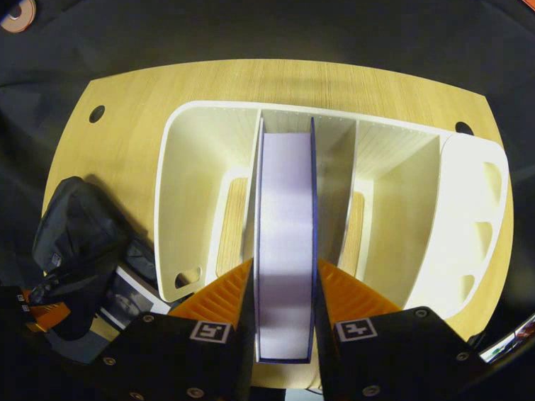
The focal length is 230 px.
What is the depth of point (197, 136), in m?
0.223
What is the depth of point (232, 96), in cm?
39.0
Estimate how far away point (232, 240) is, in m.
0.322
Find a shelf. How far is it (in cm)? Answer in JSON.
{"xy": [192, 146], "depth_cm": 22.8}
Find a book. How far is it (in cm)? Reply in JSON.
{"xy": [283, 224], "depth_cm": 14.1}
